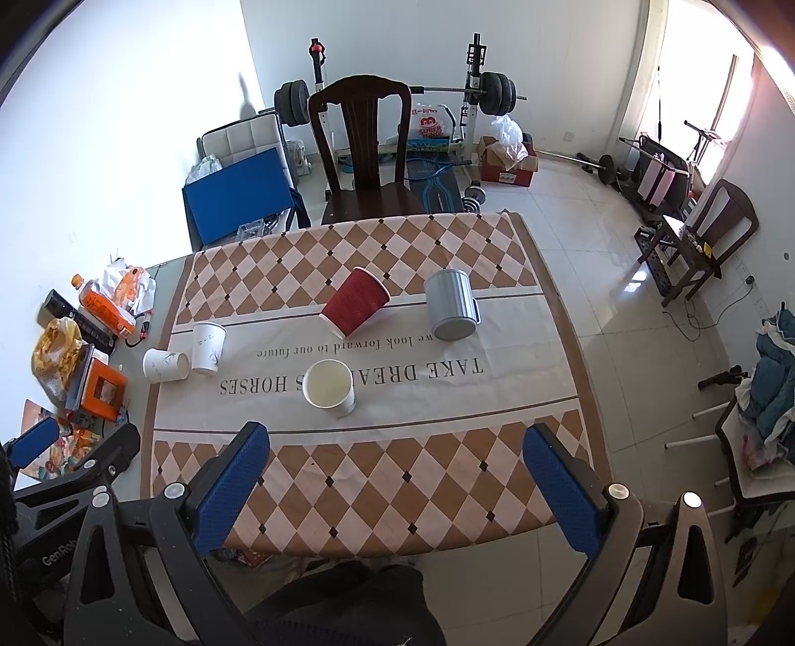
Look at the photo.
### Which would be easier to squeeze onto a nearly full shelf, the red cup or the blue board located at 247,191?
A) the red cup B) the blue board
A

### If a gripper carried one of them right in front of its camera, which would leave more of the scene visible, the blue board located at 247,191 or the red cup?
A) the red cup B) the blue board
A

